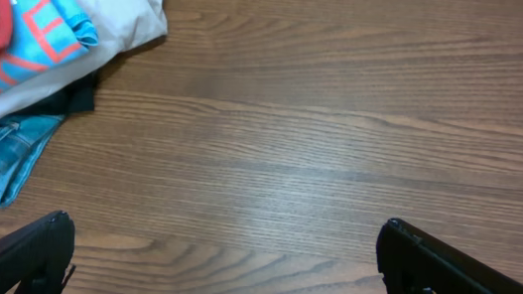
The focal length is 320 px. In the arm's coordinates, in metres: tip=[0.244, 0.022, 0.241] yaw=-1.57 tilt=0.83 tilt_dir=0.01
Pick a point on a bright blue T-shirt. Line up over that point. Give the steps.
Bright blue T-shirt: pixel (30, 32)
Where the gripper would land: (227, 239)
Offset right in the image ≈ -0.176 m
Offset up in the image ≈ 0.167 m
Image right, in the arm's axes = (cos(yaw), sin(yaw)) = (cos(-1.57), sin(-1.57)) = (0.001, -1.000)
Image up, in the arm's axes = (-sin(yaw), cos(yaw)) = (1.000, 0.001)
Move = offset right * image right + offset up * image up = -0.176 * (0.001, -1.000) + 0.167 * (1.000, 0.001) = (0.167, 0.176) m
New position = tip + move = (0.244, 0.022) + (0.167, 0.176) = (0.411, 0.198) m
Length of the move = sqrt(0.167^2 + 0.176^2) = 0.243 m
Lined up to begin with (within 0.02 m)? 0.243 >= 0.02, so no
